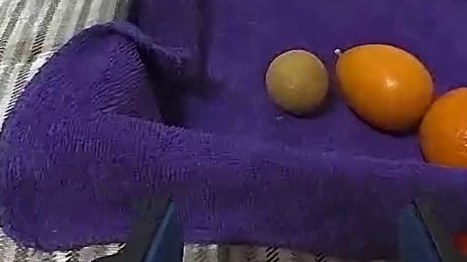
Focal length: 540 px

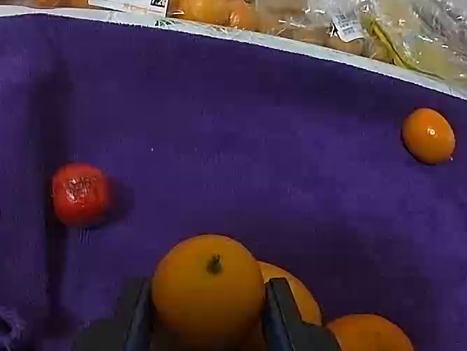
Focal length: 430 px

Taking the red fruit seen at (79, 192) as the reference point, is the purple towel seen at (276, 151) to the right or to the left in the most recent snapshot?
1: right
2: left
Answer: 1: right
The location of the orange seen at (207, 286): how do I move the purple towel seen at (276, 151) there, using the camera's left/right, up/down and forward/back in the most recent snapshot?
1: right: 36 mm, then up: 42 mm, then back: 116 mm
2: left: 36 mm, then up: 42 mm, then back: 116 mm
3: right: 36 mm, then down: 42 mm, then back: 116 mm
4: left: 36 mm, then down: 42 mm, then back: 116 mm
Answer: 4: left: 36 mm, then down: 42 mm, then back: 116 mm
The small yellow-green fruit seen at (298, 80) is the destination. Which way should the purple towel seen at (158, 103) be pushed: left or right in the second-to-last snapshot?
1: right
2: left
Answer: 1: right
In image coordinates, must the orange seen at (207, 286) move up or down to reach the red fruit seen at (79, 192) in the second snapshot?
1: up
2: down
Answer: 1: up
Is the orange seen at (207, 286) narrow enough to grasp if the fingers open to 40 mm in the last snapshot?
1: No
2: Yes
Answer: 2: Yes
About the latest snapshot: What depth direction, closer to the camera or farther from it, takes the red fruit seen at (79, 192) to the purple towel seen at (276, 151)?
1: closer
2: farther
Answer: 2: farther
